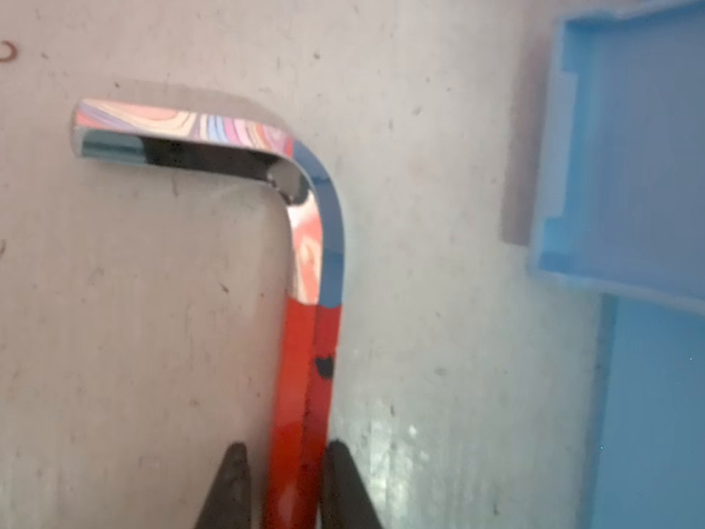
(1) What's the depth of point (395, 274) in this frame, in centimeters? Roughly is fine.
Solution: Depth: 10 cm.
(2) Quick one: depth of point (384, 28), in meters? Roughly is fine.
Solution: 0.10 m.
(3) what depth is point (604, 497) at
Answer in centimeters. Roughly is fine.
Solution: It's roughly 12 cm from the lens.
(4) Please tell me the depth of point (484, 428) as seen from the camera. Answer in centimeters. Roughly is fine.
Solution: Looks like 11 cm.
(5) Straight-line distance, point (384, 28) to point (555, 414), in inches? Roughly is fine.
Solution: ~3 in
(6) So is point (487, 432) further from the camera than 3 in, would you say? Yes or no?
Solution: yes
